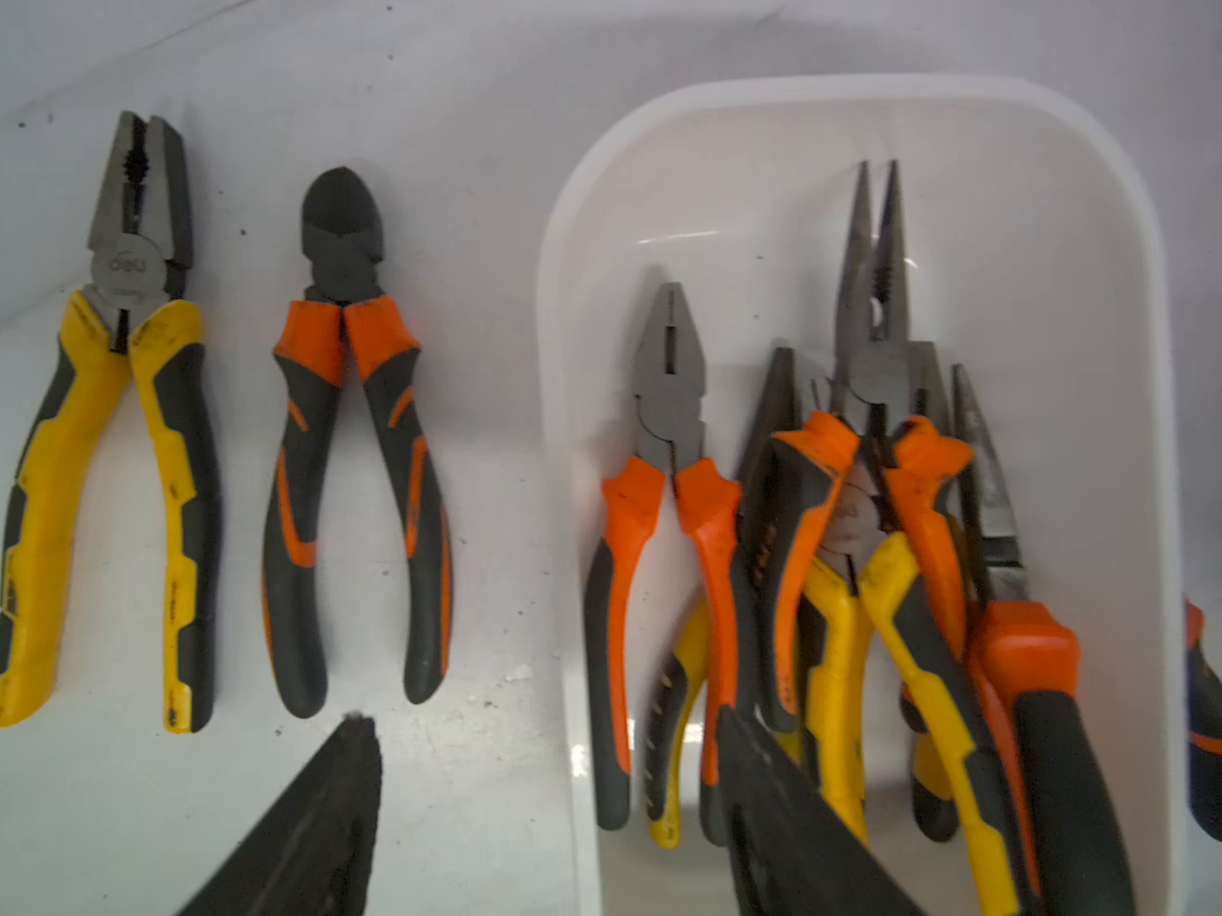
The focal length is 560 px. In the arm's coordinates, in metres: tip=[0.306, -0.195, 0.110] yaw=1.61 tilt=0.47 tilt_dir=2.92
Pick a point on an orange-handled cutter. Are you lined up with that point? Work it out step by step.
Orange-handled cutter: pixel (306, 438)
Where the gripper would land: (498, 574)
Gap right in the picture ~ -0.058 m
Gap up in the picture ~ 0.044 m
Picture right, in the arm's axes = (cos(yaw), sin(yaw)) = (cos(1.61), sin(1.61)) = (-0.039, 0.999)
Picture up, in the arm's axes = (-sin(yaw), cos(yaw)) = (-0.999, -0.039)
Move = gap right * picture right + gap up * picture up = -0.058 * (-0.039, 0.999) + 0.044 * (-0.999, -0.039) = (-0.042, -0.060) m
Target = tip + move = (0.306, -0.195) + (-0.042, -0.060) = (0.264, -0.255) m
Distance to move = sqrt((-0.042)**2 + (-0.060)**2) = 0.073 m
Lined up (within 0.02 m)? 0.073 >= 0.02, so no
